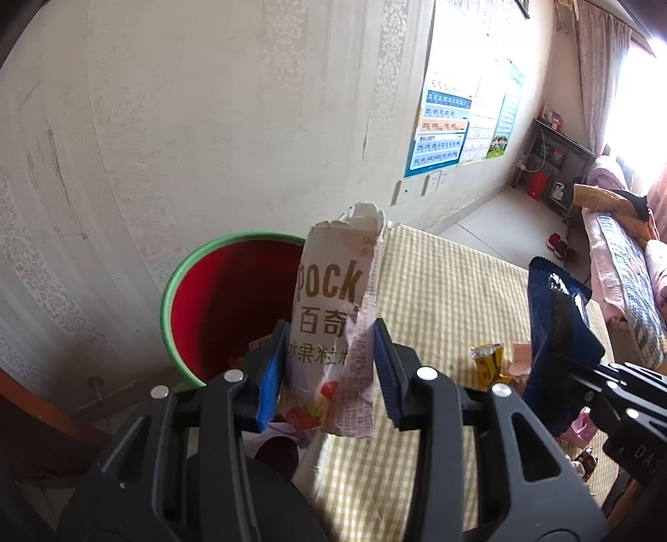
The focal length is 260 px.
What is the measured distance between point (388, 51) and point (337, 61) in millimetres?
147

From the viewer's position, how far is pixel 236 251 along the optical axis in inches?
13.98

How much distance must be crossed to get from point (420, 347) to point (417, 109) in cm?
61.3

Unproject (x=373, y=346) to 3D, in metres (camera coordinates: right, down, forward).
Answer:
(0.018, 0.036, 0.106)

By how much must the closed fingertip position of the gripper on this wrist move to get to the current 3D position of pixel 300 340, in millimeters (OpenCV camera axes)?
(-12, -5, -35)

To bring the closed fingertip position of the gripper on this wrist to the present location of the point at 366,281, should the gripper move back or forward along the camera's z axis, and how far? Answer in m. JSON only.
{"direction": "back", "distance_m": 0.033}

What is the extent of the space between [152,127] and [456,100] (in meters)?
0.86

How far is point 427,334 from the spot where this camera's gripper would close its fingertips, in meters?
0.21

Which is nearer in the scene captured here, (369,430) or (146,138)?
(369,430)

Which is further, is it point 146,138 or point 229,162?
point 229,162

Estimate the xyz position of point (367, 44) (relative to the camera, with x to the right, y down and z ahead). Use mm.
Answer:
(72, -434, 372)

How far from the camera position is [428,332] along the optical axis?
0.29 meters

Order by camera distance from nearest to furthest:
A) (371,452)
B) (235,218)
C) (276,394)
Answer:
1. (276,394)
2. (371,452)
3. (235,218)

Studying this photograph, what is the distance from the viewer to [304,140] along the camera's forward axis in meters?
0.45

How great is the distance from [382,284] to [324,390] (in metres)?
0.26

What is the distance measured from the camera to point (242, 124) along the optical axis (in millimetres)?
352

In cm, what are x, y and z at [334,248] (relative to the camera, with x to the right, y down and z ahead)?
(0.1, -0.5, 10.2)

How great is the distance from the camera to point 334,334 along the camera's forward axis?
0.306ft

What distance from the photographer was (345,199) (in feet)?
2.07

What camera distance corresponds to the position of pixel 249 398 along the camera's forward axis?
7.0 centimetres

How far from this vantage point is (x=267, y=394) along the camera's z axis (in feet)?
0.25

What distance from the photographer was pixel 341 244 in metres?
0.10

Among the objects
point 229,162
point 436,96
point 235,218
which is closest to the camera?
point 229,162

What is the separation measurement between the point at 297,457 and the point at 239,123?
71.0cm

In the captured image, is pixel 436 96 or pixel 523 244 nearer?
pixel 436 96

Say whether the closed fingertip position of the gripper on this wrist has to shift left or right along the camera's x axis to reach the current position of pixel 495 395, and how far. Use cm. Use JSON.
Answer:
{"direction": "right", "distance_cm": 5.1}

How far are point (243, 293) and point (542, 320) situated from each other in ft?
1.31
